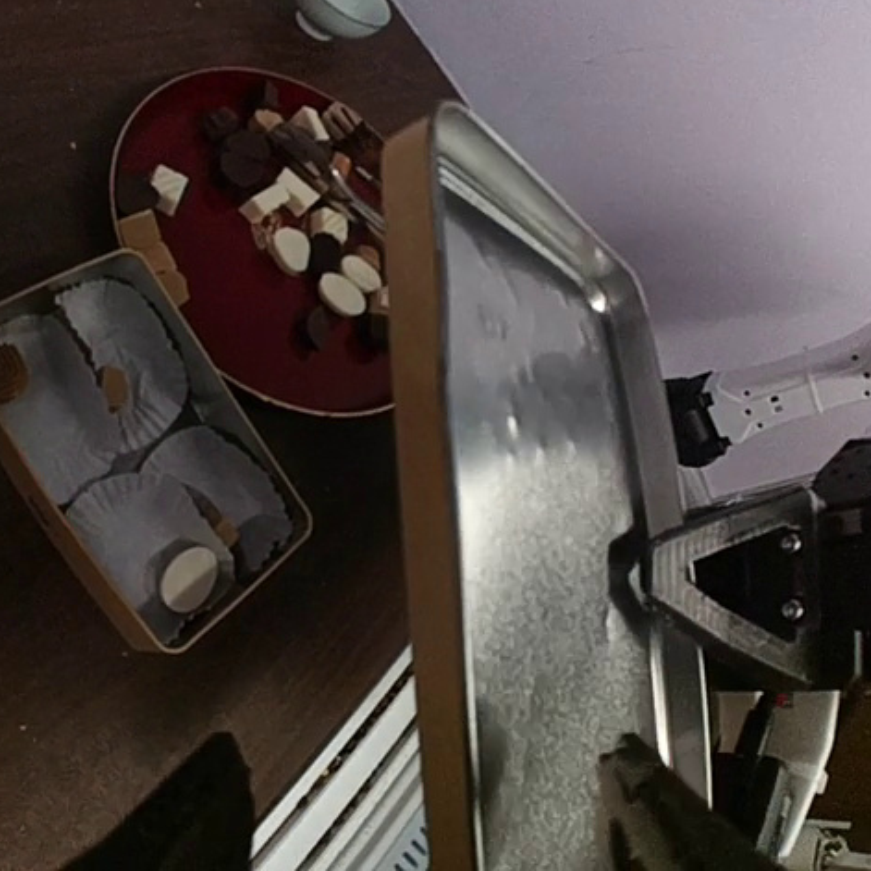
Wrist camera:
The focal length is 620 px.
- Would the chocolate at column 137, row 196 be too far away for the gripper fingertips to reach if they can move at most 29 cm in a straight line?
= Yes.
- What direction should the gripper shift laterally to get closer to the red plate at column 245, row 311?
= left
- Is the gripper's fingertip position past the red plate at column 245, row 311 after moving 20 cm forward?
= No.
